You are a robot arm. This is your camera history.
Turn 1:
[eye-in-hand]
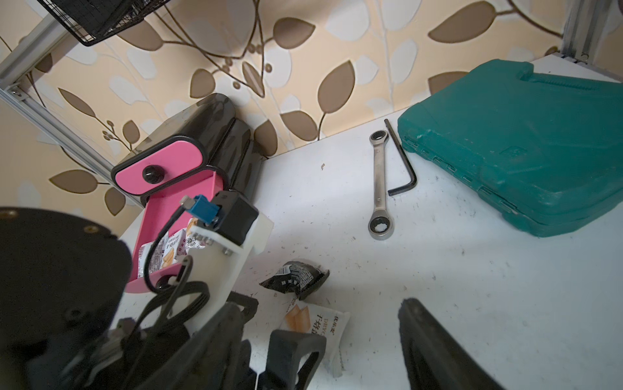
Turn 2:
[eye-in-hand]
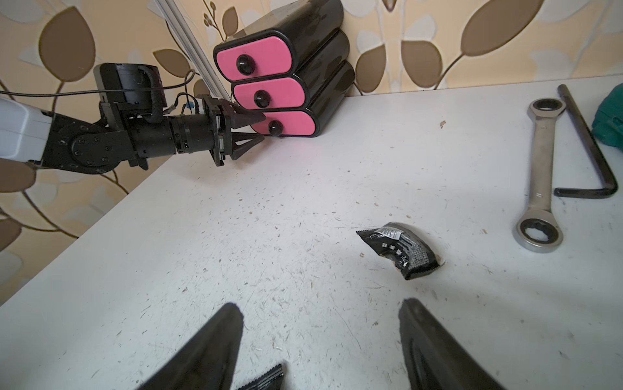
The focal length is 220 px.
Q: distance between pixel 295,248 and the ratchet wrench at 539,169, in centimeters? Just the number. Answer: 30
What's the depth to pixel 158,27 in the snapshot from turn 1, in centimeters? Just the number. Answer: 44
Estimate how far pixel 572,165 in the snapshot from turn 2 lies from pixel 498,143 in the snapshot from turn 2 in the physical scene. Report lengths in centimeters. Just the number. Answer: 8
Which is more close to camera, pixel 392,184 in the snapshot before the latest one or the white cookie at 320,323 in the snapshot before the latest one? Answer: white cookie at 320,323 in the snapshot before the latest one
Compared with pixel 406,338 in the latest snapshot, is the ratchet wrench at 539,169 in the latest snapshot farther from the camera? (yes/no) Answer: yes
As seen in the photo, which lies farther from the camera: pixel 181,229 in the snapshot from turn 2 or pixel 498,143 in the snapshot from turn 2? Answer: pixel 181,229 in the snapshot from turn 2
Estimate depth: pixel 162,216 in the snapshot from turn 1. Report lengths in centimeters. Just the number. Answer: 47
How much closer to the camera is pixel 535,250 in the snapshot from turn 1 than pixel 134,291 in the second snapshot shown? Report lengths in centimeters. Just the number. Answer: 13
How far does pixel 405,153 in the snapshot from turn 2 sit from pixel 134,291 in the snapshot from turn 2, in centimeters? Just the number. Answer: 47
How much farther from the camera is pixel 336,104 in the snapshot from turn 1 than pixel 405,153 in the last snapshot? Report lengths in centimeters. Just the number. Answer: 15
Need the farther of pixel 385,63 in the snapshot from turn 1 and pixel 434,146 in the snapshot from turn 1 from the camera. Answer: pixel 385,63 in the snapshot from turn 1
